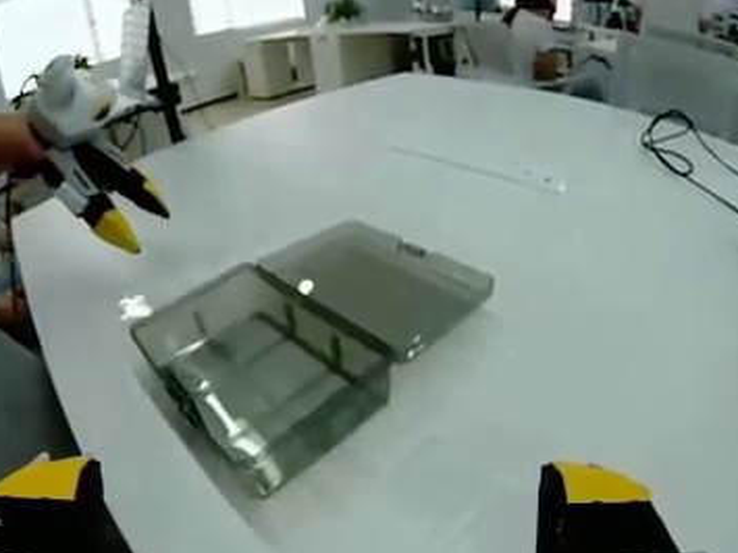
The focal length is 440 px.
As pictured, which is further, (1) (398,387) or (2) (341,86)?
(2) (341,86)

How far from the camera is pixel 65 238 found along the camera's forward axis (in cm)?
54.3

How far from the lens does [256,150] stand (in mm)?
756

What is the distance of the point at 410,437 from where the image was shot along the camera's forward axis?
0.26 metres

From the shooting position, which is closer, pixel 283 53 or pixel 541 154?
pixel 541 154

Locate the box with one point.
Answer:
(281, 346)

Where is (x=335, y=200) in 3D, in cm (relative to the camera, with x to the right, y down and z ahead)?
(-4.2, -9.6, 55.2)

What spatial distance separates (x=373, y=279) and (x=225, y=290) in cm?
12.2

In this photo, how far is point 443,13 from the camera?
12.026 ft

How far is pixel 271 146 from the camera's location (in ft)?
2.51

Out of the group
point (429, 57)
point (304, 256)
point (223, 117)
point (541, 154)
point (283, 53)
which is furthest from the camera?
point (283, 53)

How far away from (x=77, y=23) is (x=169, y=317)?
5.08 metres

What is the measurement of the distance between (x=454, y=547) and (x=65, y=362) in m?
0.35

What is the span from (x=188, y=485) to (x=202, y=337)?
13.7 centimetres

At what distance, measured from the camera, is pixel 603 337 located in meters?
0.32

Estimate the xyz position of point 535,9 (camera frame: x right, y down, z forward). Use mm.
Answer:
(908, -1377, 1877)

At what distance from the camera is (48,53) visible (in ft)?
10.84

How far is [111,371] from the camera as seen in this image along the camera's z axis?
0.32 metres
